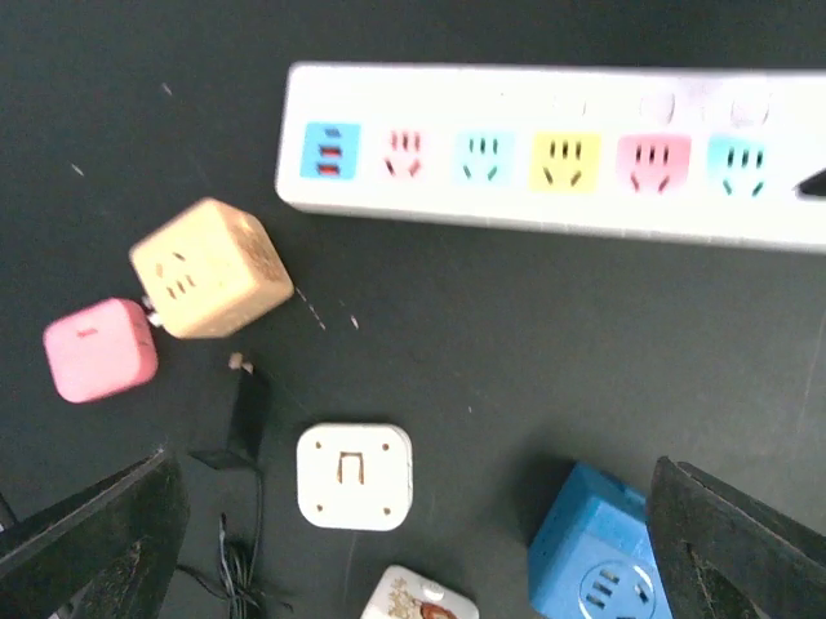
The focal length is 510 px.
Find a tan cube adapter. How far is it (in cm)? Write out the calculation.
Pixel: (211, 270)
Endpoints: (151, 302), (268, 238)
Size in the image = √((268 - 151)² + (302 - 238)²) = 133 px
Real size ≈ 7.3 cm
Distance from the camera = focal length · real size / size in the image = 510 · 7.3 / 133 = 28.0 cm
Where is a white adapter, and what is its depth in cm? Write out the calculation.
Pixel: (354, 467)
Endpoints: (297, 477), (412, 477)
Size in the image = 412 - 297 = 115 px
Real size ≈ 6.6 cm
Distance from the camera = focal length · real size / size in the image = 510 · 6.6 / 115 = 29.3 cm
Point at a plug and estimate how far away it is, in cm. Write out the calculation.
Pixel: (101, 355)
Endpoints: (50, 367), (150, 333)
Size in the image = √((150 - 50)² + (367 - 333)²) = 106 px
Real size ≈ 6.7 cm
Distance from the camera = focal length · real size / size in the image = 510 · 6.7 / 106 = 32.2 cm
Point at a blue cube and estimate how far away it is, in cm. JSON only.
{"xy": [591, 570], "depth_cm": 21.7}
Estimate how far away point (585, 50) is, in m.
0.283
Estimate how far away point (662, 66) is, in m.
0.274
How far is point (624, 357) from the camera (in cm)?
27.4
